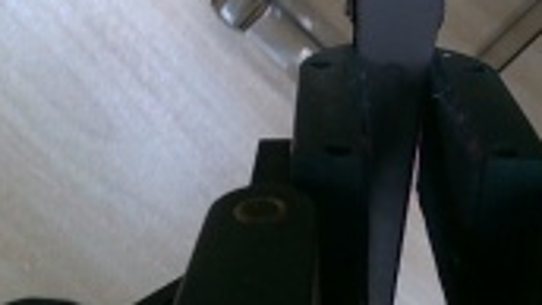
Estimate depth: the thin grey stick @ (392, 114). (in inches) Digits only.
3.8
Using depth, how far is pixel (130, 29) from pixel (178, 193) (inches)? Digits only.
1.6
